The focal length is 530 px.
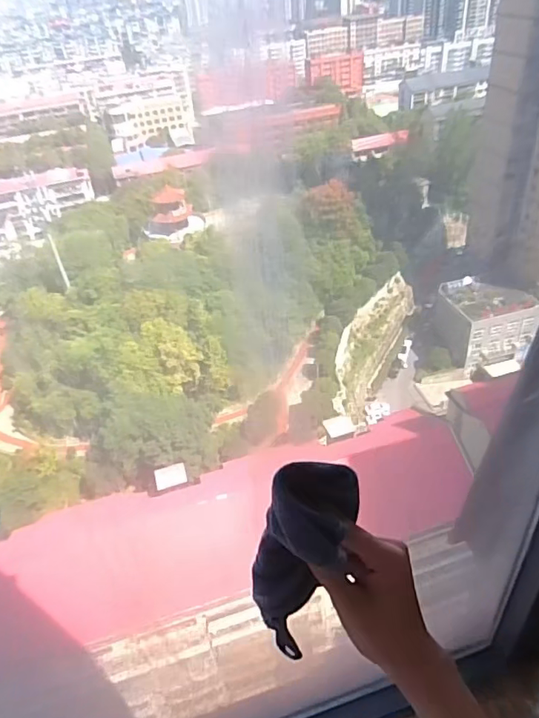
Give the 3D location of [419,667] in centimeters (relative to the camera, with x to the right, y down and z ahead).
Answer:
(10.6, 21.8, 36.9)

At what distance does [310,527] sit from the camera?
1.097 ft

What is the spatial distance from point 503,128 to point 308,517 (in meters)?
0.304

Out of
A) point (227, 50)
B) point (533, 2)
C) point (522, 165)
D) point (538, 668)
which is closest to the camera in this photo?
point (227, 50)

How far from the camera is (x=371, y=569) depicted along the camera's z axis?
373 millimetres

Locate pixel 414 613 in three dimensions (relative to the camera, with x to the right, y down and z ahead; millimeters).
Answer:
(105, 184, 379)

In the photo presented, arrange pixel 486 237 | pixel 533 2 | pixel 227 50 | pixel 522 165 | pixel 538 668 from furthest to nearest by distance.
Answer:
pixel 538 668 > pixel 486 237 > pixel 522 165 > pixel 533 2 > pixel 227 50

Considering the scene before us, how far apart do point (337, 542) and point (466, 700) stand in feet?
0.534

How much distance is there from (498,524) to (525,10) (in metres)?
0.577

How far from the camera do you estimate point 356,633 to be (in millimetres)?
368

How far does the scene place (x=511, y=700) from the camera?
25.54 inches

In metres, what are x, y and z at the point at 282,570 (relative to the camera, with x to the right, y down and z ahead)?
(0.009, 0.158, 0.390)

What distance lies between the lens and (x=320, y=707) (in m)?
0.651

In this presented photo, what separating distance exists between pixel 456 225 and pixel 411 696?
0.351m

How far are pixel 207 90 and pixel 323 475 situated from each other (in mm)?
241

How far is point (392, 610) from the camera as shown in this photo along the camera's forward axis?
36.8 cm

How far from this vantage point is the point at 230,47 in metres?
0.219

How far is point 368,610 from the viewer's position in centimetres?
36.8

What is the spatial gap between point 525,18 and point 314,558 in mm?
368

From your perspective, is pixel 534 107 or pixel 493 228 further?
pixel 493 228

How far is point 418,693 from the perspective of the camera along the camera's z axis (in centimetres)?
36.6

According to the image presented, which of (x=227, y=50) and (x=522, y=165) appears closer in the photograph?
(x=227, y=50)
